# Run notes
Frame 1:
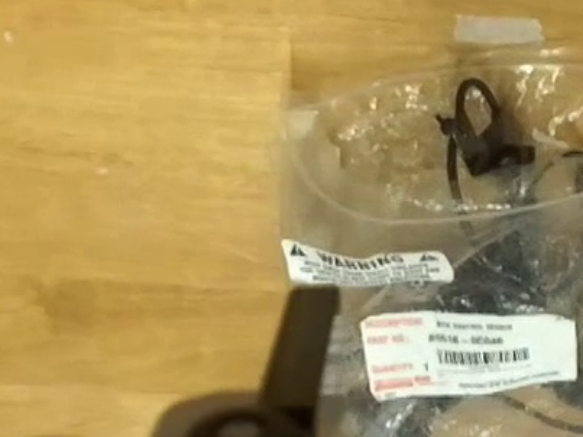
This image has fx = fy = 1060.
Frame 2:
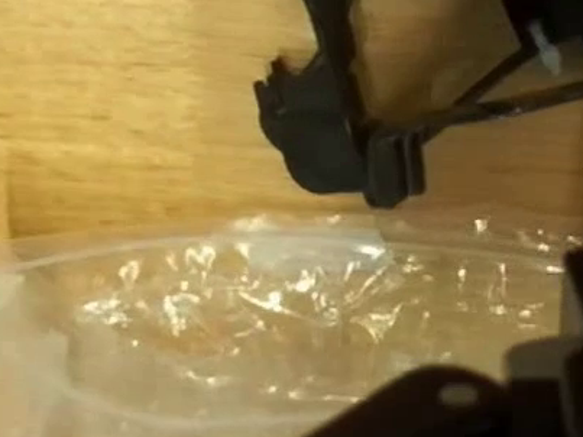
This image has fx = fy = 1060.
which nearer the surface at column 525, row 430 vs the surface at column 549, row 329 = The surface at column 525, row 430
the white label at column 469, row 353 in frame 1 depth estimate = 56 centimeters
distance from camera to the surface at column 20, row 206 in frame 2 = 32 centimeters
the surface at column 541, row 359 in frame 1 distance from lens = 56 centimeters
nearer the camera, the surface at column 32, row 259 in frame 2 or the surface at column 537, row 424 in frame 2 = The surface at column 537, row 424 in frame 2
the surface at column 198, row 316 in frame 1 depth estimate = 58 centimeters
